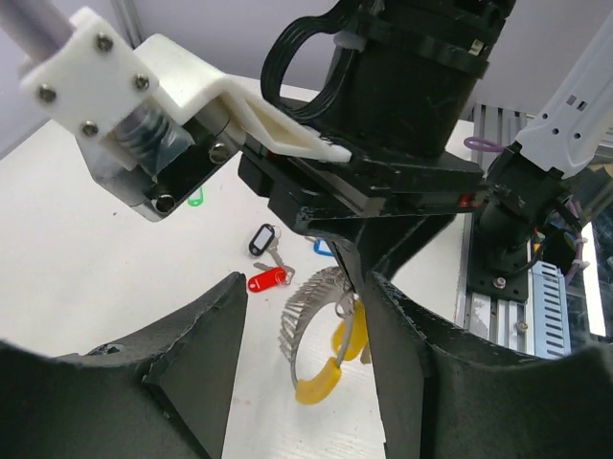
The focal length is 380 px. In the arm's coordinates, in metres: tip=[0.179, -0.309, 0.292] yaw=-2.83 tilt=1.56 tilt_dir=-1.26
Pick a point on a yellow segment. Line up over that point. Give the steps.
Yellow segment: at (330, 375)
Going straight down, the gripper lands at: (306, 429)
Error right in the image ~ 0.015 m
Error up in the image ~ 0.001 m
Image right, in the arm's axes = (cos(yaw), sin(yaw)) = (cos(-2.83), sin(-2.83)) = (-0.952, -0.307)
Image up, in the arm's axes = (-sin(yaw), cos(yaw)) = (0.307, -0.952)
Move = error right * image right + error up * image up = 0.015 * (-0.952, -0.307) + 0.001 * (0.307, -0.952) = (-0.014, -0.006) m
New position = tip + move = (0.179, -0.309) + (-0.014, -0.006) = (0.165, -0.315) m
Distance to move = sqrt((-0.014)**2 + (-0.006)**2) = 0.015 m
Lined up before the move (within 0.02 m)? 0.015 < 0.02, so yes
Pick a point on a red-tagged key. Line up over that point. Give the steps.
Red-tagged key: at (261, 282)
Going straight down, the gripper lands at: (306, 429)
Error right in the image ~ -0.057 m
Error up in the image ~ 0.160 m
Image right, in the arm's axes = (cos(yaw), sin(yaw)) = (cos(-2.83), sin(-2.83)) = (-0.952, -0.307)
Image up, in the arm's axes = (-sin(yaw), cos(yaw)) = (0.307, -0.952)
Move = error right * image right + error up * image up = -0.057 * (-0.952, -0.307) + 0.160 * (0.307, -0.952) = (0.103, -0.135) m
New position = tip + move = (0.179, -0.309) + (0.103, -0.135) = (0.282, -0.444) m
Distance to move = sqrt(0.103**2 + (-0.135)**2) = 0.170 m
Lined up before the move (within 0.02 m)? 0.170 >= 0.02, so no
